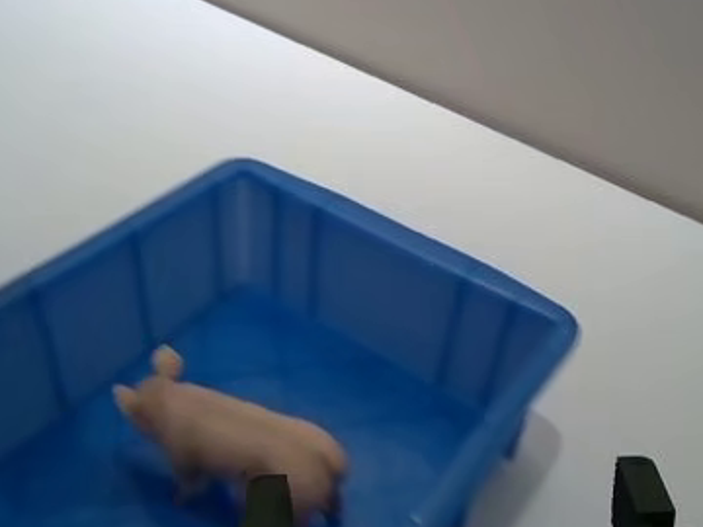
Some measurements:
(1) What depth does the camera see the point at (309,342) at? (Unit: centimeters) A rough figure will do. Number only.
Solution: 37
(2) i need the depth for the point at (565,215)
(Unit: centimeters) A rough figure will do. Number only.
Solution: 48
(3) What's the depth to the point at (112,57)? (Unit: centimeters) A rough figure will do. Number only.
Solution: 58
